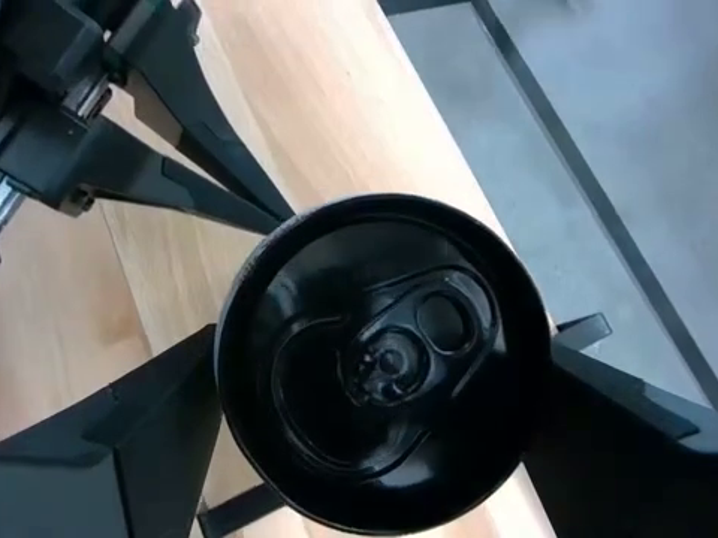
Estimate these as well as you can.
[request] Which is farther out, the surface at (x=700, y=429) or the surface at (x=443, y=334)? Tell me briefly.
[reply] The surface at (x=443, y=334), it's more distant.
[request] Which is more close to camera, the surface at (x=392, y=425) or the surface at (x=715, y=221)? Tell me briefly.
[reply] Should be the surface at (x=392, y=425).
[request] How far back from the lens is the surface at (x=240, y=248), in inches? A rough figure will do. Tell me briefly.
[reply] The surface at (x=240, y=248) sits about 9 in away.
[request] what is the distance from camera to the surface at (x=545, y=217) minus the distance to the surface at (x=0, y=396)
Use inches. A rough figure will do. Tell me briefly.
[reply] About 49 in.
